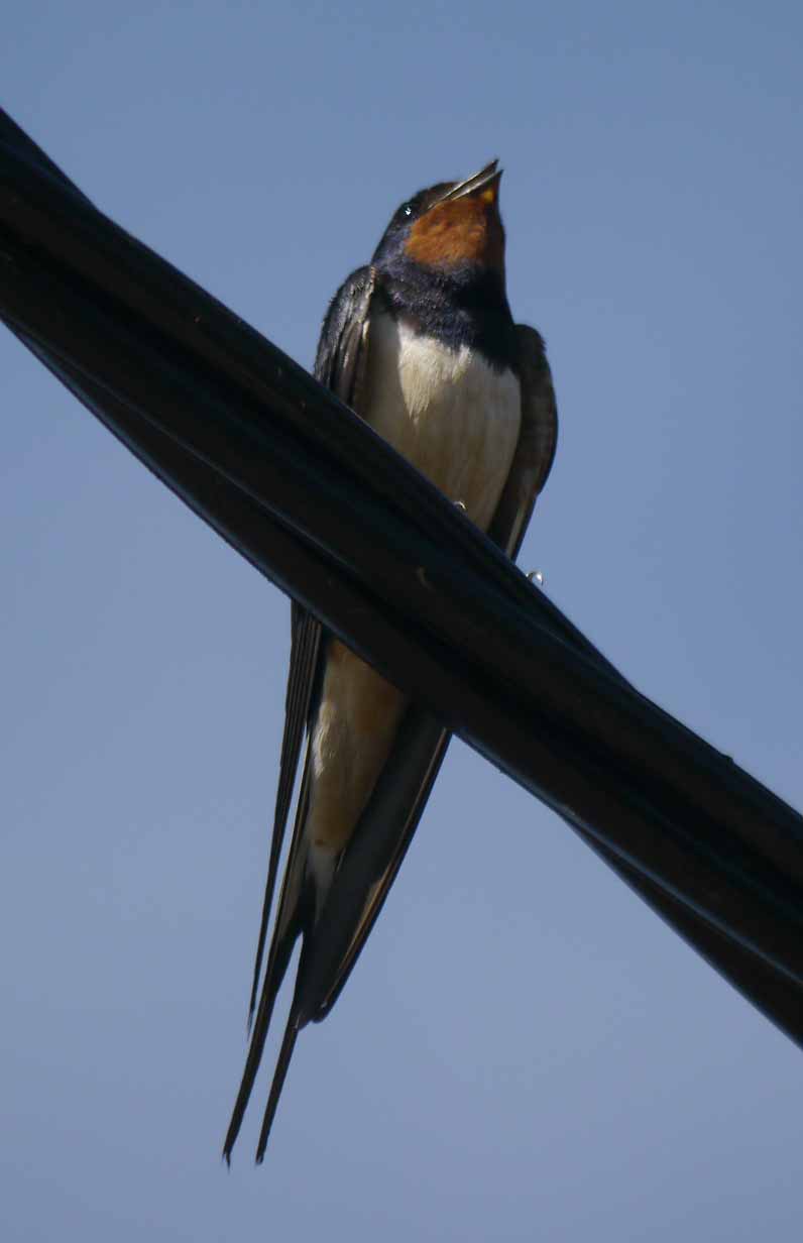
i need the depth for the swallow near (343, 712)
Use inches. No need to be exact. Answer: Approx. 18 in.
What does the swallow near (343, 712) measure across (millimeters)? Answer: Approx. 38 mm.
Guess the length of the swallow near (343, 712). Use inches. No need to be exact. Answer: Approx. 7 in.
